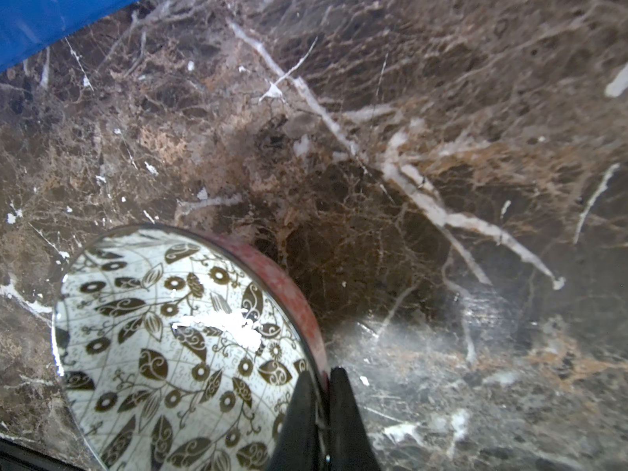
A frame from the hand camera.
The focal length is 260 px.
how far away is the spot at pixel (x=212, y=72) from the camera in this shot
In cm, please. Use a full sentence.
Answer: The z-distance from the camera to the spot at pixel (x=212, y=72) is 12.8 cm.
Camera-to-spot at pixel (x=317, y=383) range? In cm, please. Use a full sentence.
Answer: The depth at the spot at pixel (x=317, y=383) is 8.1 cm.
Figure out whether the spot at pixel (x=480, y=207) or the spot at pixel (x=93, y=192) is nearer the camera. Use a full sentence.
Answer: Out of the spot at pixel (x=93, y=192) and the spot at pixel (x=480, y=207), closest to the camera is the spot at pixel (x=480, y=207).
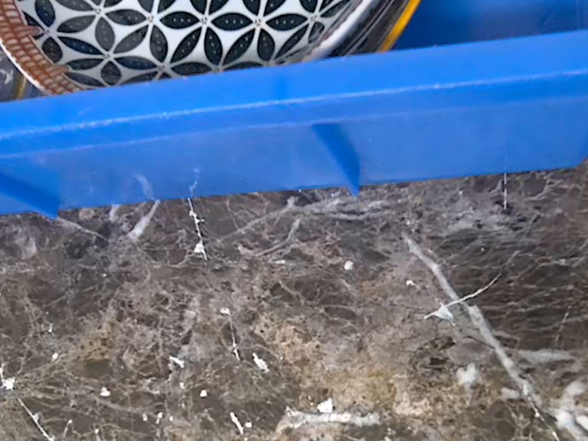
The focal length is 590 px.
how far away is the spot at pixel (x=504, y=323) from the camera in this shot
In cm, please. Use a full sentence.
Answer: The z-distance from the camera to the spot at pixel (x=504, y=323) is 22.9 cm.
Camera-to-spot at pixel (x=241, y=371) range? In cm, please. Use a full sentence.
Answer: The depth at the spot at pixel (x=241, y=371) is 26.4 cm.
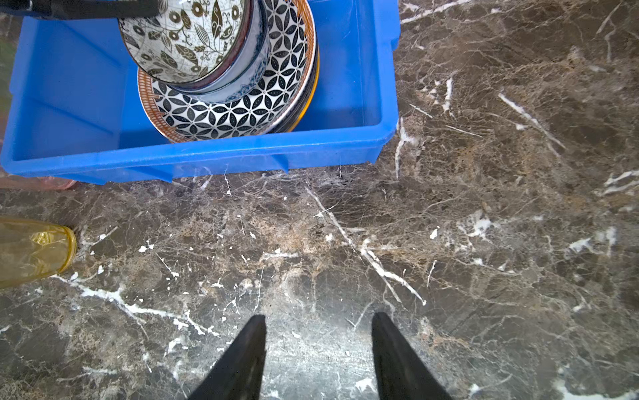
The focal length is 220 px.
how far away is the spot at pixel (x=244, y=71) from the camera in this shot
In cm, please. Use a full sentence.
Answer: The z-distance from the camera to the spot at pixel (x=244, y=71) is 20.0 cm.
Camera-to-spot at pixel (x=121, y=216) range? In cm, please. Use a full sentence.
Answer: The depth at the spot at pixel (x=121, y=216) is 29.5 cm.
